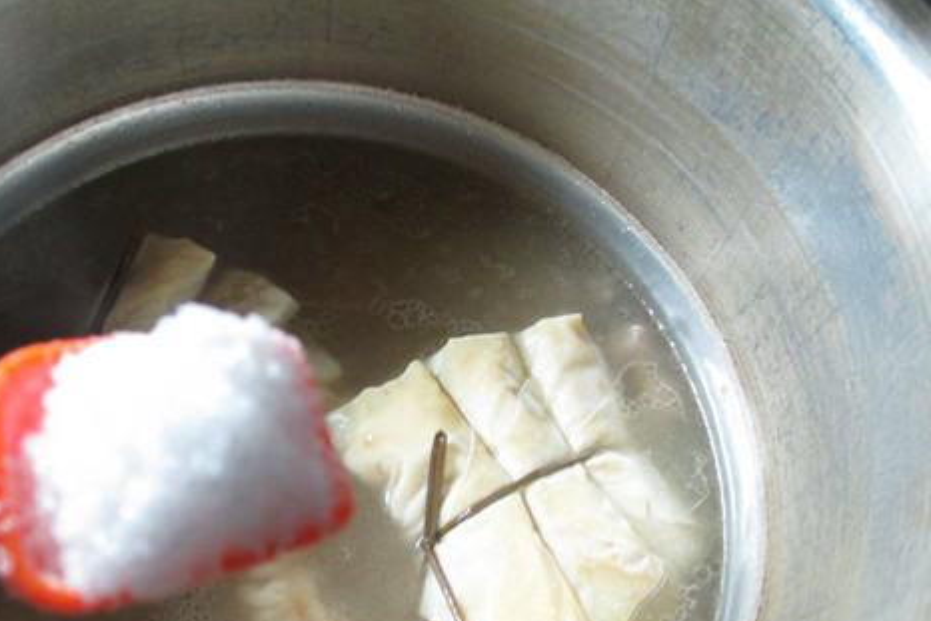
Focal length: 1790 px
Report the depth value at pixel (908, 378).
about 23.5 cm
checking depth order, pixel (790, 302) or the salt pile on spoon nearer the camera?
the salt pile on spoon
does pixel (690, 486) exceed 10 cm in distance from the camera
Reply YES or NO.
YES
